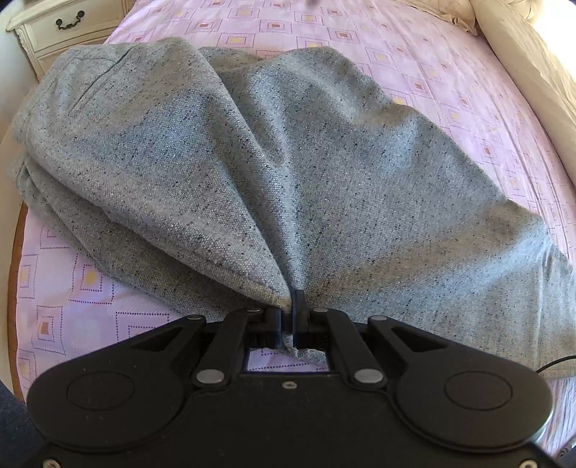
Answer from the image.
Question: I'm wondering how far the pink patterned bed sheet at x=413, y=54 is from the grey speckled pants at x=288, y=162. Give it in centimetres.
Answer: Approx. 29.6 cm.

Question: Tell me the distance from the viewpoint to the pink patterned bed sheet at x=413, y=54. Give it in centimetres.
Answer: Approx. 28.3 cm.

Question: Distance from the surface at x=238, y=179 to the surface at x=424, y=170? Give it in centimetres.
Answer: Approx. 13.9 cm.

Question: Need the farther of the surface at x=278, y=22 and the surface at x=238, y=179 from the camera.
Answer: The surface at x=278, y=22.

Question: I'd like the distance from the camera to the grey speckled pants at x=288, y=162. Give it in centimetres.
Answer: Approx. 16.2 cm.

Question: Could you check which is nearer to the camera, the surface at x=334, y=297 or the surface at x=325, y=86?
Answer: The surface at x=334, y=297.

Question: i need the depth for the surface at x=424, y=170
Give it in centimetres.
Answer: Approx. 18.6 cm.

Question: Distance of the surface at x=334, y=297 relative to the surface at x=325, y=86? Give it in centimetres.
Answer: Approx. 15.4 cm.

